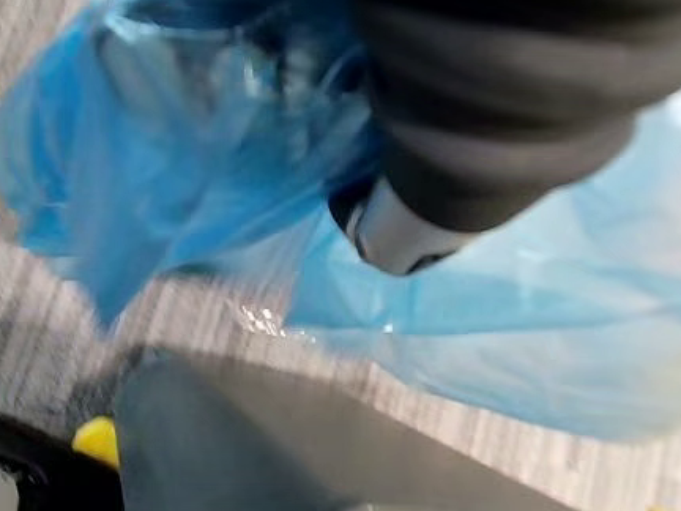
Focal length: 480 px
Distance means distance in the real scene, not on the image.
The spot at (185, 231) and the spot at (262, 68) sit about 5.0 cm from each other.
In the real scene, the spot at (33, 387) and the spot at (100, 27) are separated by 48.2 cm, point to point.
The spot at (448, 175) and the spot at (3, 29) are 52.6 cm apart.
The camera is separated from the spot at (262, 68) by 9.0 cm.
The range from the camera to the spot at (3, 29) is 42.0 cm.
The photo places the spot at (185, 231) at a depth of 12.1 cm.
